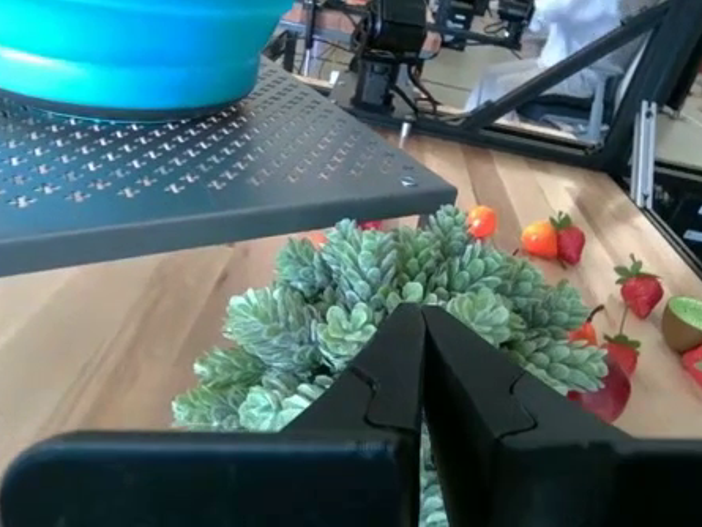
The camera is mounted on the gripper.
To centre the blue bowl seen at <109, 40> in the next shot, should the wrist yaw right or left?

left

Turned upside down by a half turn, would the image show the brownish-green kiwi seen at <694, 322> in its left half?

yes

If I poke the perforated metal stand seen at <11, 190> on its left side, will it slide toward the centre of the photo?

yes

